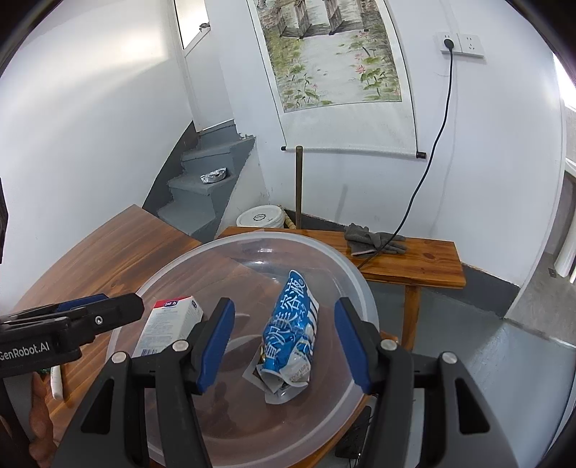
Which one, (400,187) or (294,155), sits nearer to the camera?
(400,187)

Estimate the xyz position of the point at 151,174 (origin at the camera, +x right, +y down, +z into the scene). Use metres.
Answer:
(-1.208, -0.654, 1.687)

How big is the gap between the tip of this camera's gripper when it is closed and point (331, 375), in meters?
0.057

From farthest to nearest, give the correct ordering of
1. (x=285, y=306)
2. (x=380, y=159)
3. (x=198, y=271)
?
1. (x=380, y=159)
2. (x=198, y=271)
3. (x=285, y=306)

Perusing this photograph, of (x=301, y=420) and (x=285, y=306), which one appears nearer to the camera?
(x=301, y=420)

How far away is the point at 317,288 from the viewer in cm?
18.5

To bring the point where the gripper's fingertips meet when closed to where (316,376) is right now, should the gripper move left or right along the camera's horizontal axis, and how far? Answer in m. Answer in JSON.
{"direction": "right", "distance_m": 0.021}

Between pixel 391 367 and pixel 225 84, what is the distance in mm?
1820

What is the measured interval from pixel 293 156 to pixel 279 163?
14.5 cm

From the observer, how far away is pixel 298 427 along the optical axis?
0.102 meters

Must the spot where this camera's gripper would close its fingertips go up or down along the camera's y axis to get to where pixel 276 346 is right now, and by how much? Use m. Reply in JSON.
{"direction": "down", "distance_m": 0.022}

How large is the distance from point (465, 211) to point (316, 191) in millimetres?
809

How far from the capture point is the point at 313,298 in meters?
0.164

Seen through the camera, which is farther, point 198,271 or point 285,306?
point 198,271

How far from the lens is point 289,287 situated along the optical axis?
16.0 cm

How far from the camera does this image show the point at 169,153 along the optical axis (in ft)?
5.734

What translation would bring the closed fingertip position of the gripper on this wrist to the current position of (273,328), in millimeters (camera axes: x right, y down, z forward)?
(-8, 15, 2)

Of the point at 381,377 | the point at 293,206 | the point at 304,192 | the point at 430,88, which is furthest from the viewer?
the point at 293,206

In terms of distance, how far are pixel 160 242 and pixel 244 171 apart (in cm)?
112.5

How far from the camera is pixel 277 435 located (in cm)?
9.9

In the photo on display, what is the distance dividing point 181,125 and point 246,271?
213.3cm

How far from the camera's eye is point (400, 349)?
0.227 ft

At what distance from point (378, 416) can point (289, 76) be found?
1230 mm

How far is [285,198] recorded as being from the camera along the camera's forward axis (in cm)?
145.7

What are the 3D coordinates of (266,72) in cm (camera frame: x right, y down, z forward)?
(-9.4, -94.6, 93.4)

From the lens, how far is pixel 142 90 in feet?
4.293

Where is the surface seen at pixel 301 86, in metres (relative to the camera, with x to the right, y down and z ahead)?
(0.085, -0.784, 0.879)
